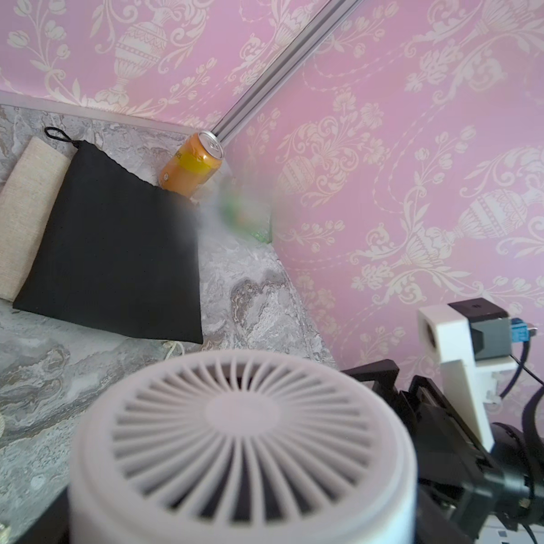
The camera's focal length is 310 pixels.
left-right and up-down from the gripper's centerline to the orange can at (196, 159) (cm)	left by 7, up by 1
the beige pouch at (0, 257) left/right of gripper	left
the black cloth pouch at (112, 276) distance (gripper tips) (cm)	32
sensor-to-orange can at (196, 159) distance (cm)	48
the beige pouch at (0, 257) distance from viewpoint (cm)	31
